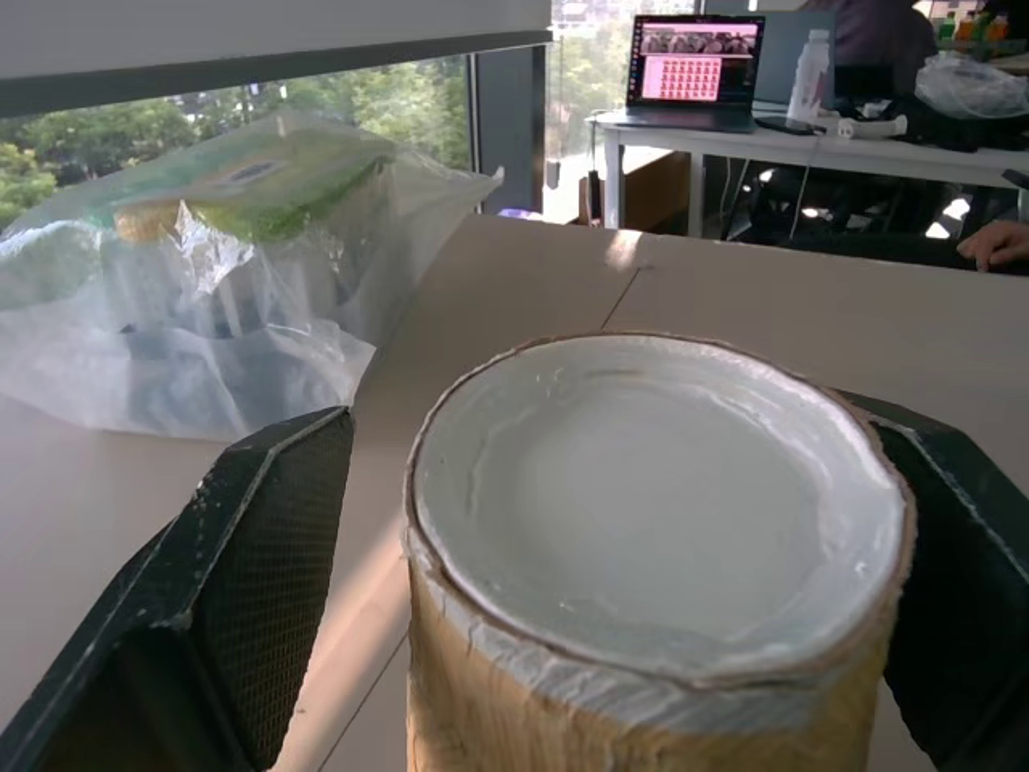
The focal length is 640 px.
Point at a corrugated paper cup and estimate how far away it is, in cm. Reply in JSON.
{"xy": [663, 531], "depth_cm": 6.7}
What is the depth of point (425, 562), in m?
0.064
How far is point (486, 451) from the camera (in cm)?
7.5
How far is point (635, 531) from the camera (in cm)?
6.7
